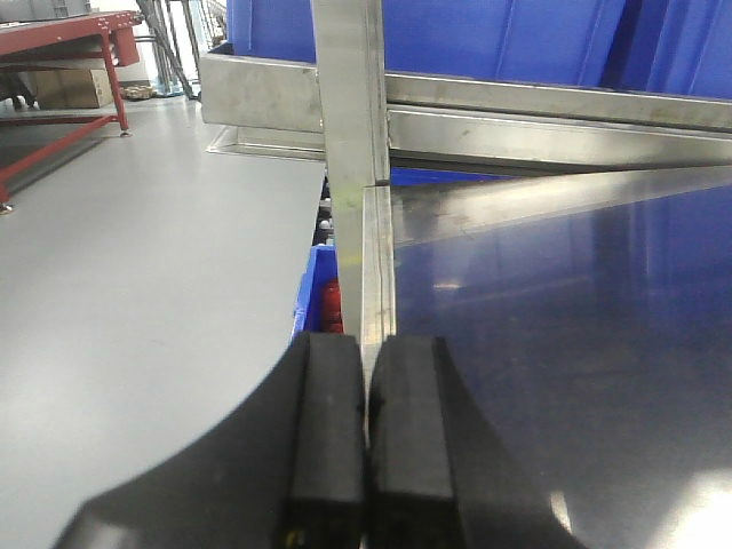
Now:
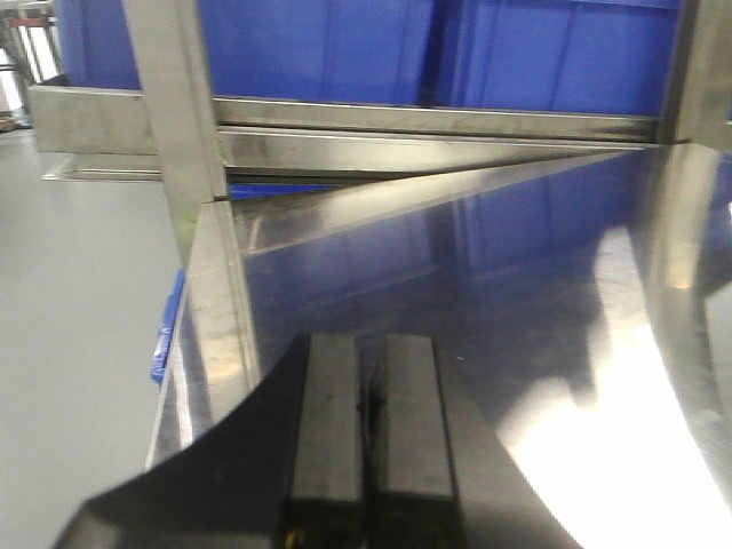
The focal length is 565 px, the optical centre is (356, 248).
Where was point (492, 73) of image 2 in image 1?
[703, 55]
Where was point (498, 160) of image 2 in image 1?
[703, 158]
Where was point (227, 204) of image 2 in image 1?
[387, 189]
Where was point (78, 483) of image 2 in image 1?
hidden
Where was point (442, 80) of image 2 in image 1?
[632, 61]
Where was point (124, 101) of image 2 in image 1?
[292, 73]
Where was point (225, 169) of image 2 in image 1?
[390, 152]
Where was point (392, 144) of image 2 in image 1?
[579, 132]
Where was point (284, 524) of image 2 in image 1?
on the gripper
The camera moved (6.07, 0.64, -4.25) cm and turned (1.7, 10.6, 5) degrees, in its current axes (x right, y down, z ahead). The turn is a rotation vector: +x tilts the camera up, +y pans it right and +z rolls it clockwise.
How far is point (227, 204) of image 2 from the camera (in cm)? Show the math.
Same point in image 1: (387, 189)
Lens distortion: small
With the camera's turn undone = (387, 189) rotated by (-1.7, -10.6, -5) degrees = (278, 208)
Shift in x = 278 - 227 = 51 px
Pixels from centre = 278 - 356 = -78 px
Depth = (focal length · move right - pixels from centre · move ahead) / shift = (565 · 6.07 - (-78) · (-4.25)) / 51 = (3429.55 - 331.5) / 51 = 3098.05 / 51 = 60.7 cm
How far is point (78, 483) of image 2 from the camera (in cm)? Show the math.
Same point in image 1: hidden, so can't triangulate
Depth by eye ≈ 112.4 cm
